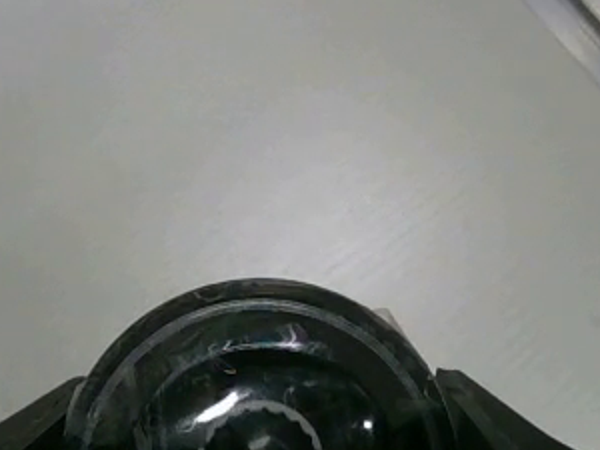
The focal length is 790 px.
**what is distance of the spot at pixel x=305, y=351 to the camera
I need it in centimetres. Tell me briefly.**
Looking through the camera, the spot at pixel x=305, y=351 is about 12.3 cm away.

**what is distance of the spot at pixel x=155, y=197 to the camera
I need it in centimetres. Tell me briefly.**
Looking through the camera, the spot at pixel x=155, y=197 is about 31.5 cm away.

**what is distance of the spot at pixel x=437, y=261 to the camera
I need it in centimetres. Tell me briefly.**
Looking through the camera, the spot at pixel x=437, y=261 is about 31.0 cm away.

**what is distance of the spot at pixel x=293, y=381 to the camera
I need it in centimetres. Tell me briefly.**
Looking through the camera, the spot at pixel x=293, y=381 is about 12.1 cm away.

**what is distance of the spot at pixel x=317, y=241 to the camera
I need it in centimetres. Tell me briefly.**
Looking through the camera, the spot at pixel x=317, y=241 is about 31.1 cm away.

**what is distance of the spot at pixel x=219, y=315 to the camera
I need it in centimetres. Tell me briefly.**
Looking through the camera, the spot at pixel x=219, y=315 is about 12.6 cm away.

